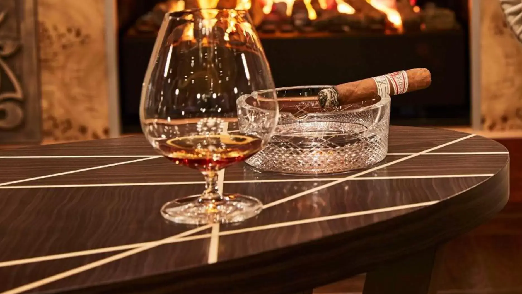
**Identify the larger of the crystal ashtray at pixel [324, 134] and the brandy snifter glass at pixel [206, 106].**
the brandy snifter glass

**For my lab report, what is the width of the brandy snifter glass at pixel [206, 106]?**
3.9 in

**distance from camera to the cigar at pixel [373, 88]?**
41.9 in

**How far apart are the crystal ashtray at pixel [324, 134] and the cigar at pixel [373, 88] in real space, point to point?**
2.6 in

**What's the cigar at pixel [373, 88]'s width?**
0.6 in

